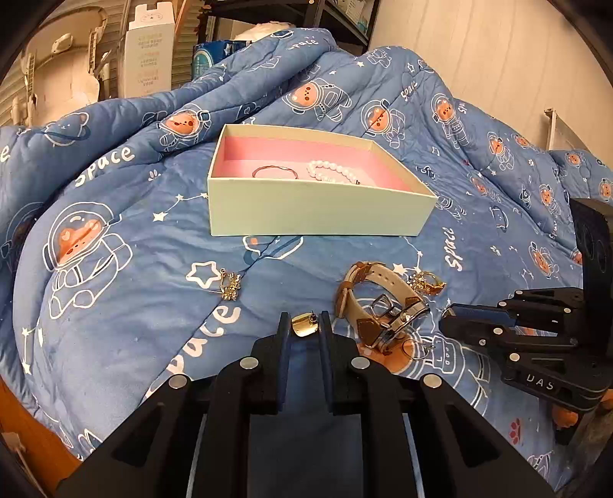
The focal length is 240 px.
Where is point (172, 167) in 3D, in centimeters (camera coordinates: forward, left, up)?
(22.3, 15.2, 10.3)

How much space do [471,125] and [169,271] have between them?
665mm

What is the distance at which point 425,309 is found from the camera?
12.3cm

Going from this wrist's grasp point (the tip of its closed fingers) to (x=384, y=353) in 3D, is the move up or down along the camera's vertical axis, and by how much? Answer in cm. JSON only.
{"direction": "down", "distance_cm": 2.2}

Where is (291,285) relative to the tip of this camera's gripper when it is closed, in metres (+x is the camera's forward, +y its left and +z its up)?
(0.021, 0.009, 0.017)

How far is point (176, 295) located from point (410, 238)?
0.693 ft

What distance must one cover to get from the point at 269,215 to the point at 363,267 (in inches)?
3.02

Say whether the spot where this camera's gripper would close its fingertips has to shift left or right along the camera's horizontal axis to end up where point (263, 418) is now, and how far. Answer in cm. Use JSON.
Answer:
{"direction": "left", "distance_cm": 1.9}

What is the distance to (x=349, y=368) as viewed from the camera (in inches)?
2.95

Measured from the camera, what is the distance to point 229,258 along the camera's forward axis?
156mm

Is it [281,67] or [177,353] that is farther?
[281,67]

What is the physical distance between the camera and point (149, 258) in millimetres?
133

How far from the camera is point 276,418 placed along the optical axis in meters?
0.089

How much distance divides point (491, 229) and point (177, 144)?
0.473 meters

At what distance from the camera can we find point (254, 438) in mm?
79

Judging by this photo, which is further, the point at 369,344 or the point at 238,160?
the point at 238,160

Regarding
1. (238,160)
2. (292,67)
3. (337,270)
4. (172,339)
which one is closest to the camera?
(172,339)

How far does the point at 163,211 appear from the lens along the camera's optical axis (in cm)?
16.8

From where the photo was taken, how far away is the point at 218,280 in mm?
141

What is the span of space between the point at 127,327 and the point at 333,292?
131 millimetres

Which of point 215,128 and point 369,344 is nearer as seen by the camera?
point 369,344

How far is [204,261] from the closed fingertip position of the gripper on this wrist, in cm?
7.7

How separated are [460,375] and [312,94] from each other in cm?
40.1

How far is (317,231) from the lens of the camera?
0.622 ft

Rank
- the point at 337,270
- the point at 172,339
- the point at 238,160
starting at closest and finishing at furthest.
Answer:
the point at 172,339
the point at 337,270
the point at 238,160

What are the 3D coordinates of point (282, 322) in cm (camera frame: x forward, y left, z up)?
(10.9, 1.1, -3.1)

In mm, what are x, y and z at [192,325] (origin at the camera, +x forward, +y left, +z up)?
(115, 62, -37)
